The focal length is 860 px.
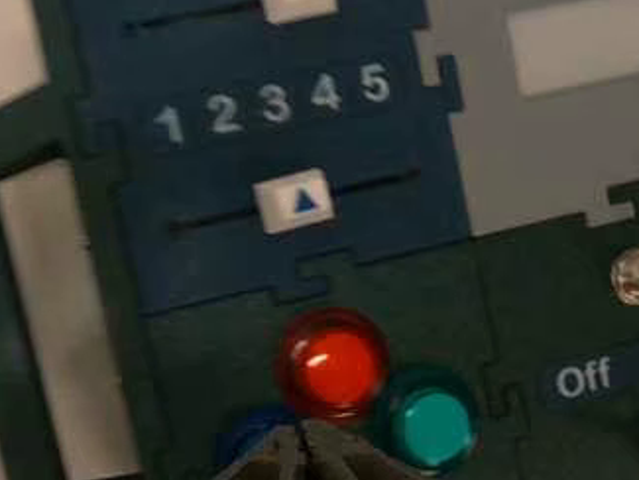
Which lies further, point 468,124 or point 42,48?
point 468,124

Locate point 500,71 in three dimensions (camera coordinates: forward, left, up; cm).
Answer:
(26.3, -5.3, 4.9)

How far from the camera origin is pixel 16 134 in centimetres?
22.7

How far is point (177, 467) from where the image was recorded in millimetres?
236

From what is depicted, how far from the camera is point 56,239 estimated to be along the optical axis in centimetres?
29.8

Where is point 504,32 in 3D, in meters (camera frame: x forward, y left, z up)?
(0.264, -0.054, 0.061)

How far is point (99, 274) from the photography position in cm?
23.2

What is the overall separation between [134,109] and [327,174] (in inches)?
2.25

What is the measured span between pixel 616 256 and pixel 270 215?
11.2 centimetres

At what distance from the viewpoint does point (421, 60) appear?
25.7 centimetres

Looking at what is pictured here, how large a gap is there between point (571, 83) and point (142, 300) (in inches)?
5.68

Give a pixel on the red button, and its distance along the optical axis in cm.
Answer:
(331, 362), 23.8 cm

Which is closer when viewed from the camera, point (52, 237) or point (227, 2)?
point (227, 2)

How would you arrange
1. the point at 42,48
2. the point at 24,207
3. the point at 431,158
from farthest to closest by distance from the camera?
the point at 24,207, the point at 431,158, the point at 42,48

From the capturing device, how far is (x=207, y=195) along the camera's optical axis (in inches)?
9.43

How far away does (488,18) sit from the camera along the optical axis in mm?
263

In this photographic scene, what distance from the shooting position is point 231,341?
24.1 centimetres

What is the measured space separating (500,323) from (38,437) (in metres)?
0.14
